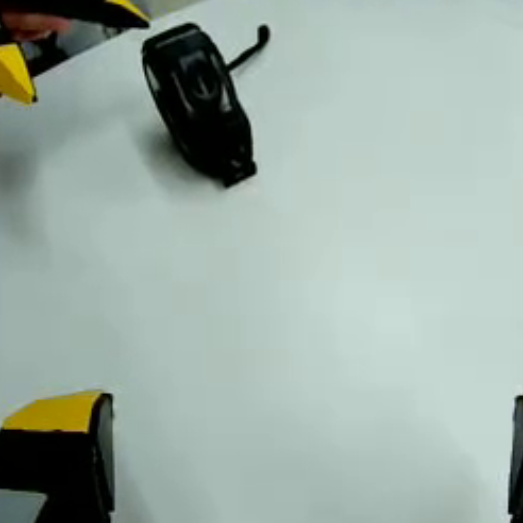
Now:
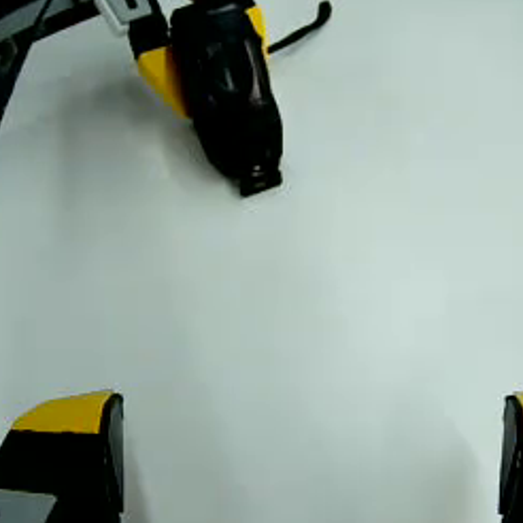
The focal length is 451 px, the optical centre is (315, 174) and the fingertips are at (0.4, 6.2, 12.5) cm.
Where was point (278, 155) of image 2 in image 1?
[250, 150]
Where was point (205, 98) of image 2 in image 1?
[183, 107]
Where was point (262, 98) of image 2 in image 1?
[230, 104]
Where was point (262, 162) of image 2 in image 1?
[237, 157]
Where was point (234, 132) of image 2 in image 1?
[212, 133]
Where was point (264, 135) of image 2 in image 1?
[237, 133]
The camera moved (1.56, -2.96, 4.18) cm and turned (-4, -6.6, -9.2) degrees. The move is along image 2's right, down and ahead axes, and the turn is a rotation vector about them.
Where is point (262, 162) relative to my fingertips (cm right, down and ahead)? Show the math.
In image 1: (237, 157)
Lens distortion: small
With the camera's turn undone = (237, 157) rotated by (4, 6.6, 9.2) degrees = (295, 118)
Shift in y = 118 − 162 = -44 px
Pixels from centre = 118 − 174 = -56 px
Depth = (focal length × move down − pixels from centre × move ahead) ÷ shift = (451 × (-2.96) − (-56) × 4.18) ÷ (-44) = (-1334.96 − (-234.08)) ÷ (-44) = -1100.88 ÷ (-44) = 25.0 cm
Right of the camera = (x − centre x) × depth ÷ focal length = (262 − 315) × 25.0 ÷ 451 = -2.9 cm
Down from the camera = (y − centre y) × depth ÷ focal length = (162 − 174) × 25.0 ÷ 451 = -0.7 cm
Offset = (right, down, depth) − fingertips = (-2.9, -0.7, 25.0) − (0.4, 6.2, 12.5) = (-3.3, -6.9, 12.5) cm
If I closed now, would that point be between the fingertips? no
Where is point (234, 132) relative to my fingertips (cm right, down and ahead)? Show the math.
In image 1: (212, 133)
Lens distortion: small
With the camera's turn undone = (212, 133) rotated by (4, 6.6, 9.2) degrees = (275, 90)
Shift in y = 90 − 132 = -42 px
Pixels from centre = 90 − 174 = -84 px
Depth = (focal length × move down − pixels from centre × move ahead) ÷ shift = (451 × (-2.96) − (-84) × 4.18) ÷ (-42) = (-1334.96 − (-351.12)) ÷ (-42) = -983.84 ÷ (-42) = 23.4 cm
Right of the camera = (x − centre x) × depth ÷ focal length = (234 − 315) × 23.4 ÷ 451 = -4.2 cm
Down from the camera = (y − centre y) × depth ÷ focal length = (132 − 174) × 23.4 ÷ 451 = -2.2 cm
Offset = (right, down, depth) − fingertips = (-4.2, -2.2, 23.4) − (0.4, 6.2, 12.5) = (-4.6, -8.4, 10.9) cm
If I closed now, would that point be between the fingertips? no
